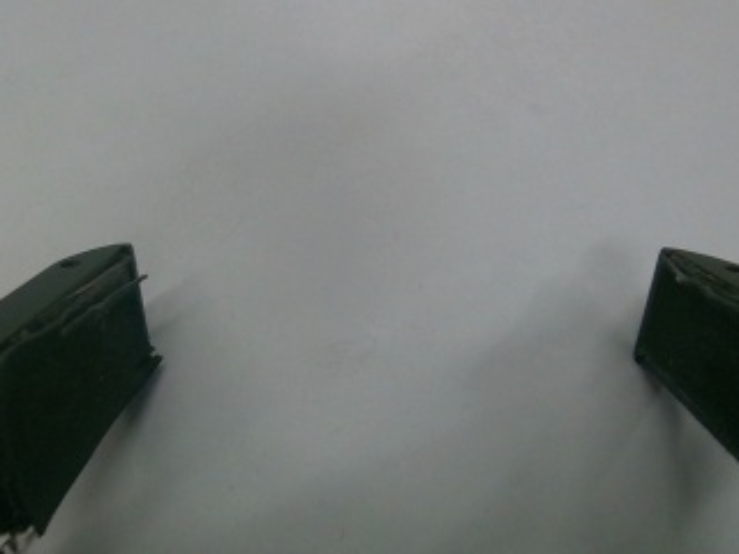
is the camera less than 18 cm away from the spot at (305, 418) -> yes
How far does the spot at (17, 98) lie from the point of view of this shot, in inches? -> approximately 5 in
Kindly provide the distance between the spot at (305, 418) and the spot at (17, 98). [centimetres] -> approximately 10 cm
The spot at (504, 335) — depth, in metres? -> approximately 0.10 m
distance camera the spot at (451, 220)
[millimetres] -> approximately 108 mm
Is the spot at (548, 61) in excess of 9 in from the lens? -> no
